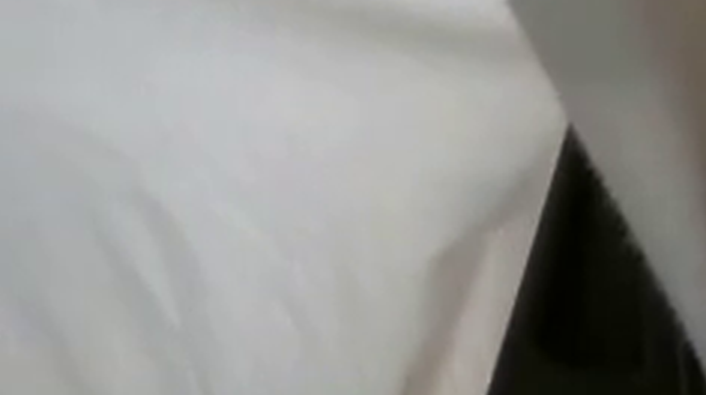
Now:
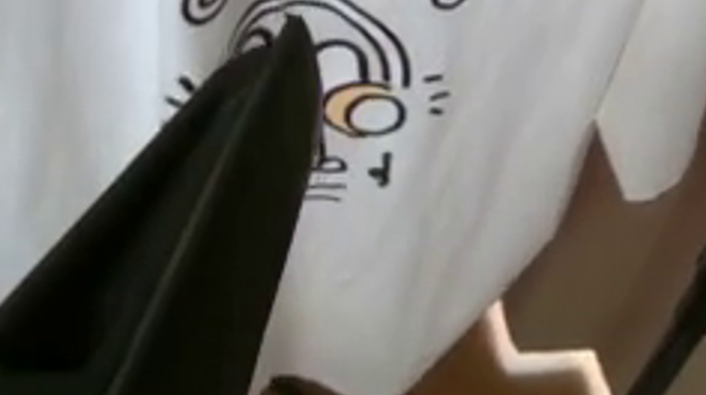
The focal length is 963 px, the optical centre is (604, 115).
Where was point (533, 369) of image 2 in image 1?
hidden
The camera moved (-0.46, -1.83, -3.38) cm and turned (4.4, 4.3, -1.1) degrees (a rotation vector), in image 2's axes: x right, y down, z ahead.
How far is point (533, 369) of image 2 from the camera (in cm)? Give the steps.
In image 1: hidden, so can't triangulate
Depth ≈ 130.7 cm
